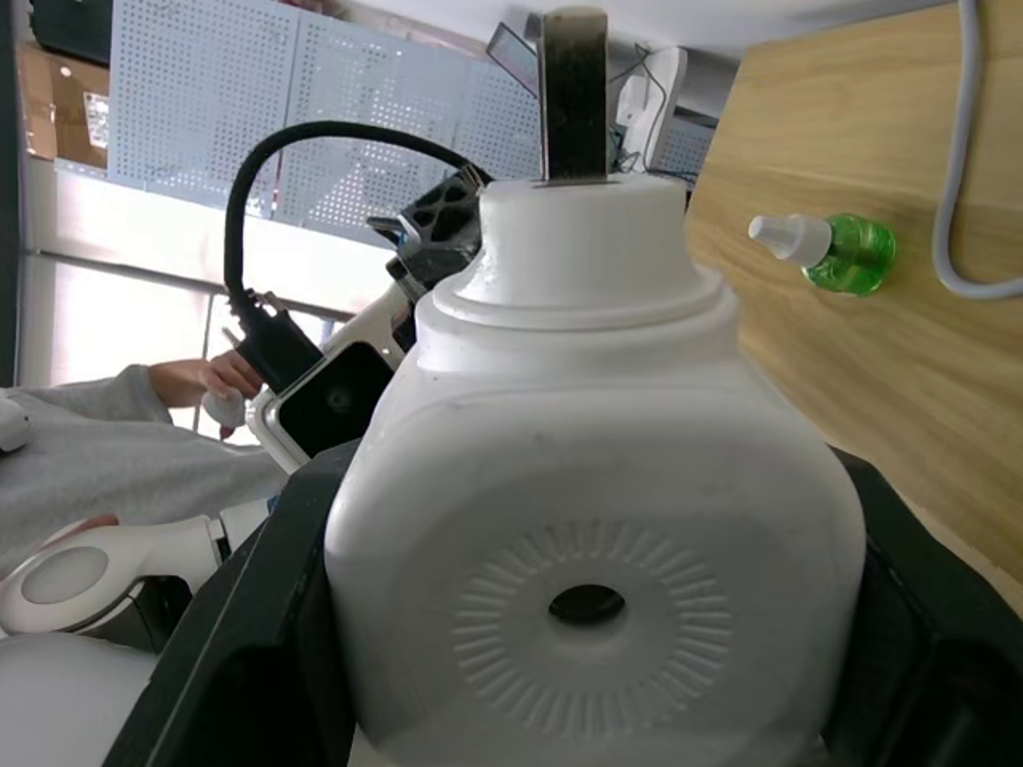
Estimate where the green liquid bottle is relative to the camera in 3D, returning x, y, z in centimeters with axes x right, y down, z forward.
(19.0, -7.4, 35.2)
